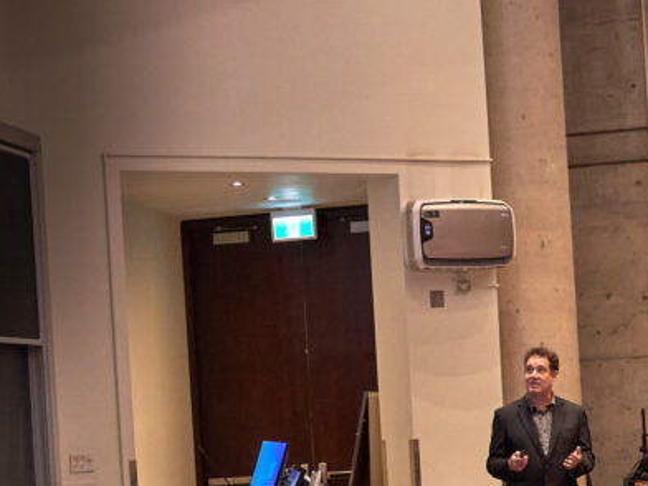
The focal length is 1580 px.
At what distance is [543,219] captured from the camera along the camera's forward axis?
32.9ft

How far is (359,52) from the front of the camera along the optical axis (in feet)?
31.4

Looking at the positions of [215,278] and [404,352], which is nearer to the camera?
[404,352]

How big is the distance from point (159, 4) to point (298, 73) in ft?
3.05

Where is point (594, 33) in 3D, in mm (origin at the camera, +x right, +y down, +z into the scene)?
(2049, -1586, 11925)

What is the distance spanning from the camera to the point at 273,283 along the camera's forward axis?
11348 mm

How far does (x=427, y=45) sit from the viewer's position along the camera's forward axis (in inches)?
382

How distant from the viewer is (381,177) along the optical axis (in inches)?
382

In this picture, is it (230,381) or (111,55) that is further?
(230,381)

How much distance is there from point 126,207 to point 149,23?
1.81 meters

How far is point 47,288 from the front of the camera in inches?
337

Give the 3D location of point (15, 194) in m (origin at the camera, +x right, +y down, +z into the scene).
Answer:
(-1.62, -0.26, 8.27)

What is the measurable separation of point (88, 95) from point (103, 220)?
72 centimetres

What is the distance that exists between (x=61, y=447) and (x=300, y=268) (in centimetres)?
315

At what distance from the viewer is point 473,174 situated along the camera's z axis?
9.79m

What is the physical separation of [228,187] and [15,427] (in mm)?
2395

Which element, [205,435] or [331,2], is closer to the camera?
[331,2]

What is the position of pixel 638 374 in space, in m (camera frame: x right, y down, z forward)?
(2.35, 0.98, 11.78)

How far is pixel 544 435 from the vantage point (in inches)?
312

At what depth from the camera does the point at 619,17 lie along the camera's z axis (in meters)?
11.9

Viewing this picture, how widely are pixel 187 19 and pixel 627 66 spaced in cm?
408
